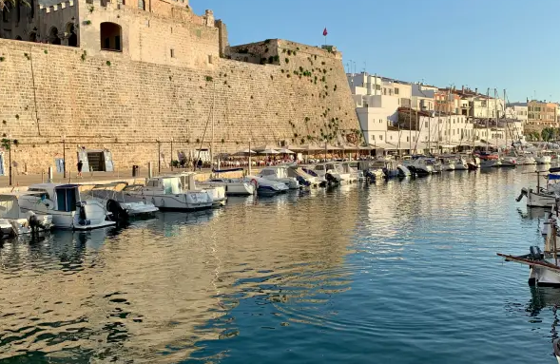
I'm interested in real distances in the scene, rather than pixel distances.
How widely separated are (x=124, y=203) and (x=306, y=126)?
102ft

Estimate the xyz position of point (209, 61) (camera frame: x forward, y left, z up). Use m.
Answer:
(46.96, 5.39, 9.25)

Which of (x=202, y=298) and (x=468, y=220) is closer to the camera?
(x=202, y=298)

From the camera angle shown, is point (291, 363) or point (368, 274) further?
point (368, 274)

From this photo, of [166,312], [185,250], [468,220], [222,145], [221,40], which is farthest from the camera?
[221,40]

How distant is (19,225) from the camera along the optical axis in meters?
21.6

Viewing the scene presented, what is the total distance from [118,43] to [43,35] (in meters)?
4.62

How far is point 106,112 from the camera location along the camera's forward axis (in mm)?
38120

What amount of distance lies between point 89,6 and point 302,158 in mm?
20841

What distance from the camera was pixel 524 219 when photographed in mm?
24978

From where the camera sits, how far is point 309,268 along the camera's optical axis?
15557 millimetres

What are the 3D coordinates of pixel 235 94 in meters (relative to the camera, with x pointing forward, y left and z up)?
(48.45, 3.53, 6.93)

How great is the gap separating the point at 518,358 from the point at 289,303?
15.5ft

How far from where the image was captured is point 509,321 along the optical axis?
10.8 metres

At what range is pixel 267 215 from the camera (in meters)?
26.8

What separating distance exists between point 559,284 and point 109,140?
30.1 meters

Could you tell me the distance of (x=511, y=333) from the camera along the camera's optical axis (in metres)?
10.2

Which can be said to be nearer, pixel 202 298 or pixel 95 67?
pixel 202 298

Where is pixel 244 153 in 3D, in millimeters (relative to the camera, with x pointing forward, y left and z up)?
(44585, 2568, 2080)

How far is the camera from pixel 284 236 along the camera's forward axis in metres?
20.8

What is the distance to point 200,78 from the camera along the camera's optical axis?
150 feet

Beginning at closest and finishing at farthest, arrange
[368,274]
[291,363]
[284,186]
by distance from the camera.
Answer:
[291,363] → [368,274] → [284,186]

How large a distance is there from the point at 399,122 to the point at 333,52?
17.3 m
